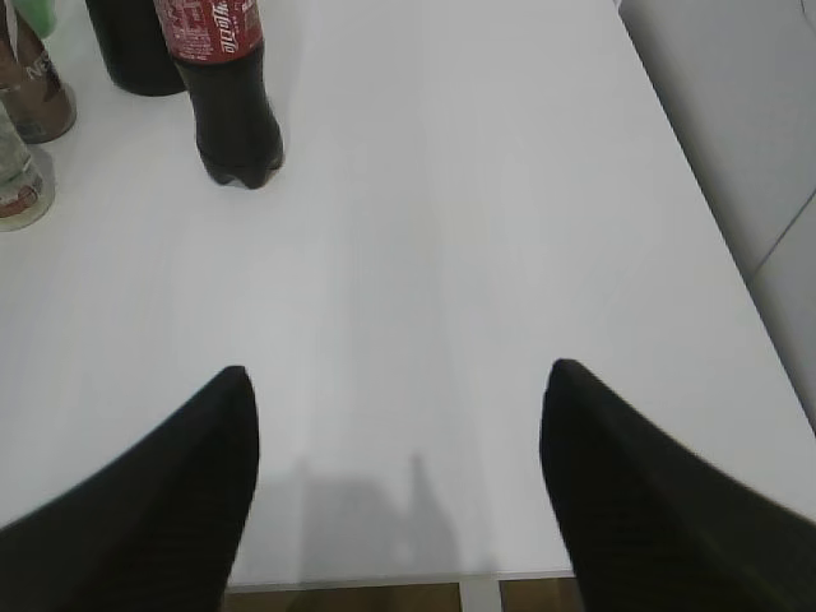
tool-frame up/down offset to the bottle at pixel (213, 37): Up: 2.0 inches
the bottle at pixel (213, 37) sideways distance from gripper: Left: 4.1 inches
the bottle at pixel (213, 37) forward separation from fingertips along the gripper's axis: 11.6 inches
